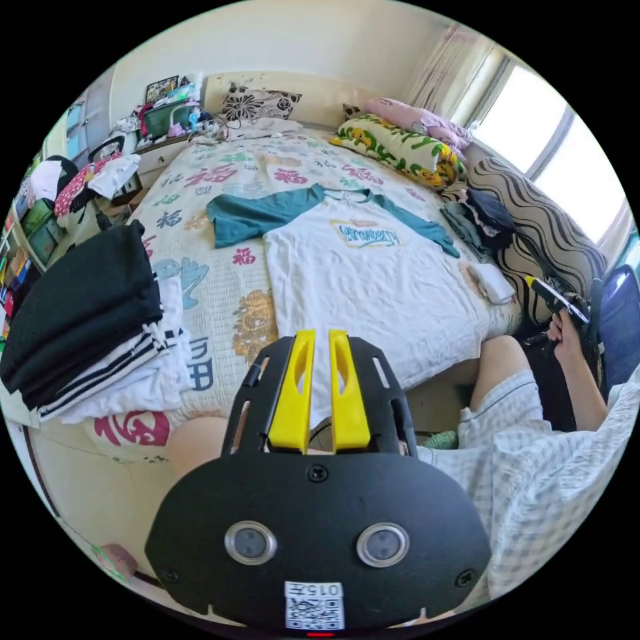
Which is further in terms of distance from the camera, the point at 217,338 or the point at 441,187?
the point at 441,187

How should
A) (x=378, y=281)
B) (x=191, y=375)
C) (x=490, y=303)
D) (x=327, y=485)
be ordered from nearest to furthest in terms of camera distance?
(x=327, y=485), (x=191, y=375), (x=378, y=281), (x=490, y=303)

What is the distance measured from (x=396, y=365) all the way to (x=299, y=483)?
418 mm

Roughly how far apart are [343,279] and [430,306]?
0.919 feet

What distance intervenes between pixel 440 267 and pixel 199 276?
79.4cm

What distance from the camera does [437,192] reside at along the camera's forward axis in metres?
1.204

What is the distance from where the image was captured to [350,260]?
1.667 feet

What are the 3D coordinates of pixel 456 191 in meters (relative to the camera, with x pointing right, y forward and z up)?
(1.076, 1.041, 1.091)

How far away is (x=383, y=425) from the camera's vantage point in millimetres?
64

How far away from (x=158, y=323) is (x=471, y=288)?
0.994m

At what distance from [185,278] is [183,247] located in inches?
4.68

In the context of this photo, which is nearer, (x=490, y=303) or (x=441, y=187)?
(x=490, y=303)

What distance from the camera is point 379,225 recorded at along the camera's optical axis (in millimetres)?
634

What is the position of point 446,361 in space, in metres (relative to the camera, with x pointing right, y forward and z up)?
(0.382, 0.503, -0.110)

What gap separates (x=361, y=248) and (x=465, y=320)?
433mm

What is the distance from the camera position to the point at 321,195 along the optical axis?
63.3 cm

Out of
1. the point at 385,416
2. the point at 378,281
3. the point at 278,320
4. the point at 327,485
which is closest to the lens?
the point at 327,485

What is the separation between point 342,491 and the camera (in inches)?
1.60

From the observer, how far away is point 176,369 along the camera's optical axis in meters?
0.258

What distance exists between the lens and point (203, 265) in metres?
0.397

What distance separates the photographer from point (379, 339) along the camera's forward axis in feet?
1.386

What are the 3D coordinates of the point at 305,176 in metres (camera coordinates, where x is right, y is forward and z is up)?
(-0.083, 0.708, 0.699)
